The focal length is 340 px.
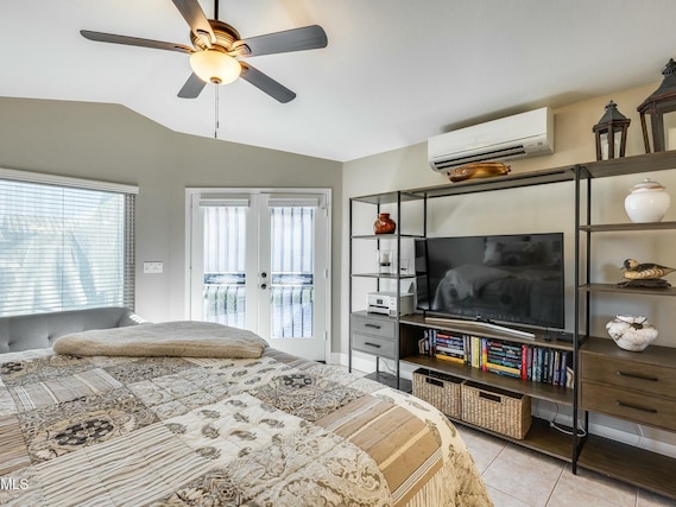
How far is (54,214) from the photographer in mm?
2940

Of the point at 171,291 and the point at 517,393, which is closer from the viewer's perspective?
the point at 517,393

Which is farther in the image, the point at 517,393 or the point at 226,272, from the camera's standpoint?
the point at 226,272

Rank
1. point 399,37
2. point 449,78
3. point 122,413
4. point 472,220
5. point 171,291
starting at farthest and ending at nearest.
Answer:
point 171,291 → point 472,220 → point 449,78 → point 399,37 → point 122,413

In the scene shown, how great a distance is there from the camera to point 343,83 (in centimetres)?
239

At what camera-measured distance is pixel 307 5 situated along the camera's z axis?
173 centimetres

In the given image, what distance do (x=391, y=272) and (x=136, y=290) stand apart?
2.57 meters

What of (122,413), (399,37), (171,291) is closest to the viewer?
(122,413)

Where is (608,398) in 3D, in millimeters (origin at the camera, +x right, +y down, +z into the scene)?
(1489, 801, 1955)

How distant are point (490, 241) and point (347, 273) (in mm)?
1710

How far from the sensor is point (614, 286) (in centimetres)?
207

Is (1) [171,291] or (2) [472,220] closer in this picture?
(2) [472,220]

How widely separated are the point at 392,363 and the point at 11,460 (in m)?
3.05

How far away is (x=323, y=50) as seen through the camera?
80.2 inches

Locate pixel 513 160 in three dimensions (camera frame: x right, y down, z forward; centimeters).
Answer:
(136, -72, 273)

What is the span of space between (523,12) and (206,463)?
7.37ft

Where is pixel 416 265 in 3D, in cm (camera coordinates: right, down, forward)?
(68, 11, 302)

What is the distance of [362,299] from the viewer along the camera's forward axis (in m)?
3.78

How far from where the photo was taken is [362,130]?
10.2 ft

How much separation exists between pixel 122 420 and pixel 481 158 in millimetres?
2761

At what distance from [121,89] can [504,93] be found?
3.05 metres

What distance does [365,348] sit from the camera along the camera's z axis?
313 cm

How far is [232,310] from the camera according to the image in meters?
3.80
